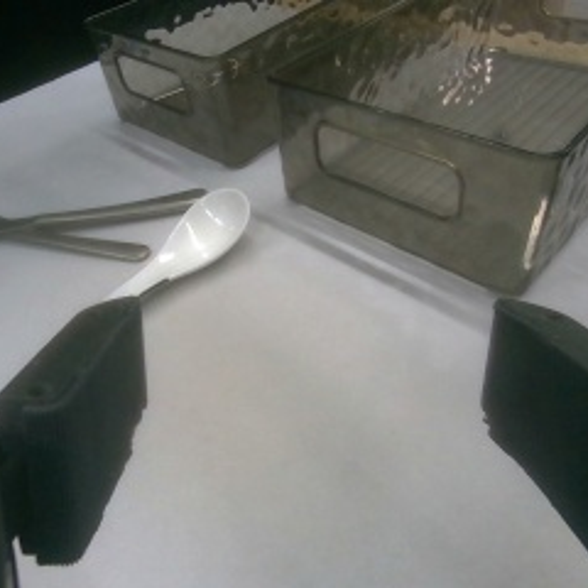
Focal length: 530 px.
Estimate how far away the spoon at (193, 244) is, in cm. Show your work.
True size ≈ 7.6 cm
Edges: (147, 291), (244, 194)
Apparent size = √((244 − 147)² + (291 − 194)²) = 137 px
Distance from the camera = focal length × true size / apparent size = 530 × 7.6 / 137 = 29.4 cm
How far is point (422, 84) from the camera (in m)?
0.387
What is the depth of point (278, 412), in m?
0.222
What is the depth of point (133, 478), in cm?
20.8
